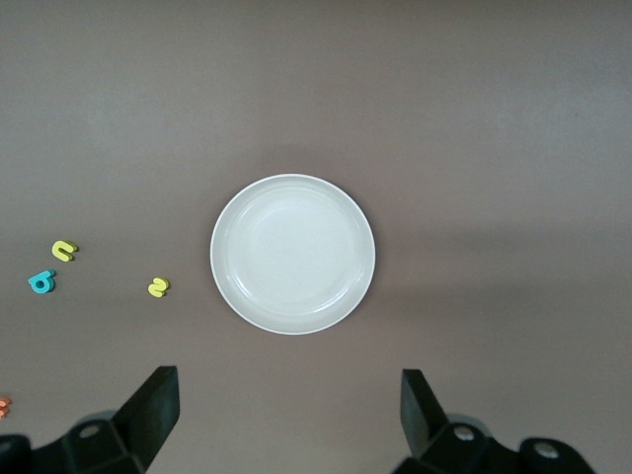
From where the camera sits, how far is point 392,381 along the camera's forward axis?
0.52 metres

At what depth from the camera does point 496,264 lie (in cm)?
48.3

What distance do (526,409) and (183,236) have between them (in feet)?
1.69

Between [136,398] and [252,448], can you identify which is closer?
[136,398]

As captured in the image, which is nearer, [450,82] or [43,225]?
[450,82]

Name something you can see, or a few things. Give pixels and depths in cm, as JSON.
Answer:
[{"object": "beige plate", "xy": [291, 254], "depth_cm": 48.0}]

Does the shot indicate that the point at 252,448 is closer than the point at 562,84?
No

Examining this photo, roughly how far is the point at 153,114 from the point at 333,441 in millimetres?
493

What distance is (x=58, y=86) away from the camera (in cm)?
45.0

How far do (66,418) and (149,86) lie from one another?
1.539 feet

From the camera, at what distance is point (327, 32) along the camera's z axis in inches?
17.15

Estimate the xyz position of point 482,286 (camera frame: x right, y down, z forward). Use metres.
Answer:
(0.210, 0.062, 0.488)

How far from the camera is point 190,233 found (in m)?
0.48

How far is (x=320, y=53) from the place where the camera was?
44.0 cm

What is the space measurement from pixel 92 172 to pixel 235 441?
16.11 inches

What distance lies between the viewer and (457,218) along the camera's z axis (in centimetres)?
47.3

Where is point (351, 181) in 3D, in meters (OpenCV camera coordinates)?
(0.040, -0.070, 0.466)

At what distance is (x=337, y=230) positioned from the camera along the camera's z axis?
0.47 metres
